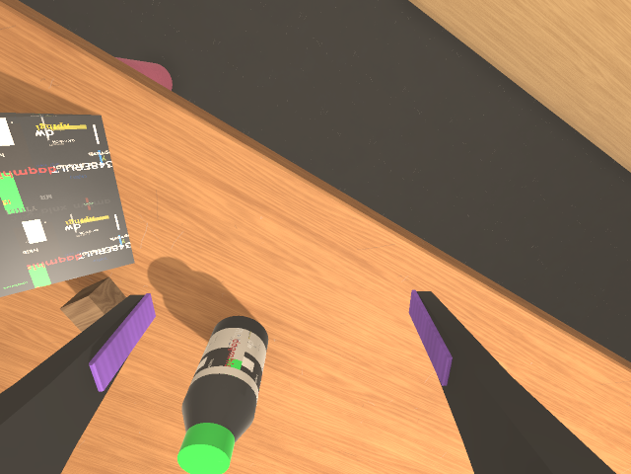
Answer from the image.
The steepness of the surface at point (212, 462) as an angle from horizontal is 0 deg.
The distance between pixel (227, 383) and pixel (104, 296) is 11.8 centimeters.
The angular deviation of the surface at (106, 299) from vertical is 0 deg.
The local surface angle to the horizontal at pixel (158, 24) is 0 deg.
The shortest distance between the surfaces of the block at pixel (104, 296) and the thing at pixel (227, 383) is 7.0 centimeters.
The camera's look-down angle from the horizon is 66 deg.
